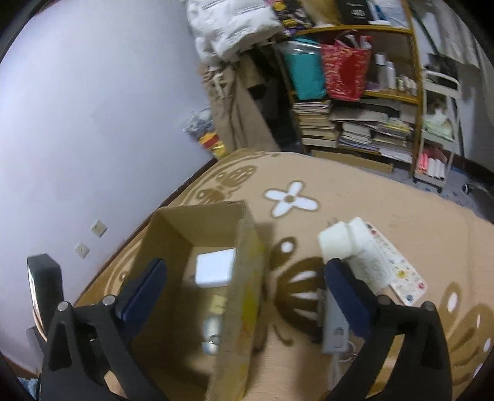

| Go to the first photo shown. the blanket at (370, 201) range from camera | 28.4 cm. |
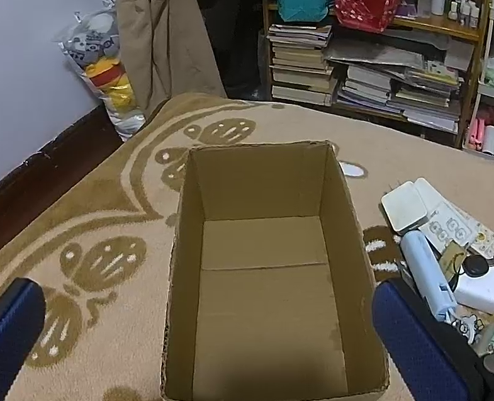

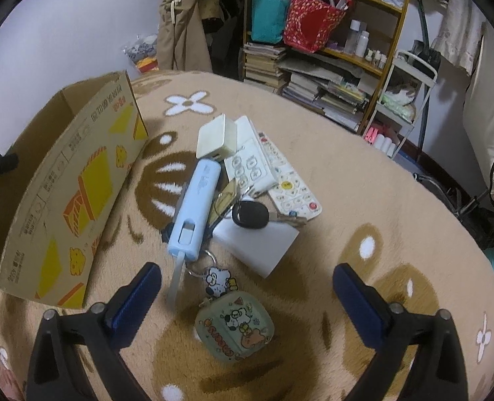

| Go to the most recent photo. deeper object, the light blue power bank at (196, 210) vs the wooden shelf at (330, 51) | The wooden shelf. |
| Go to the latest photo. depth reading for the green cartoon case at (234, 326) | 13.1 cm. |
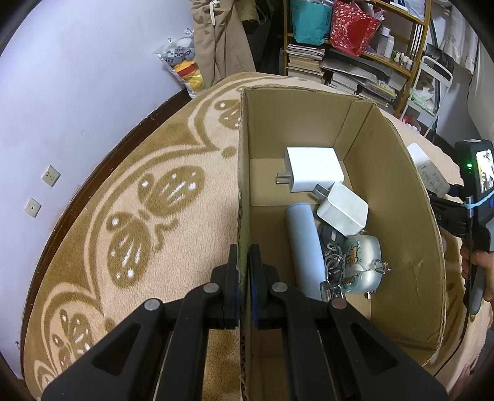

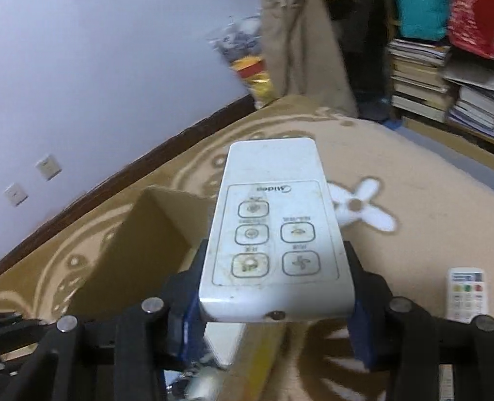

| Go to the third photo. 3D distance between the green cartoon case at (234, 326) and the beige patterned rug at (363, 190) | 22.3 cm. |
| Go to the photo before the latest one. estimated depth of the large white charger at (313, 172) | 19.8 cm. |
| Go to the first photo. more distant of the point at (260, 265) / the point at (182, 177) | The point at (182, 177). |
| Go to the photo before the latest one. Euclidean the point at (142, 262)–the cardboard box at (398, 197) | 29.0 cm. |
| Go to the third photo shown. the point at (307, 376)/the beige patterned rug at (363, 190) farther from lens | The beige patterned rug at (363, 190). |
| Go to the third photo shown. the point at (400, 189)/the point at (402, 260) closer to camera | The point at (402, 260). |
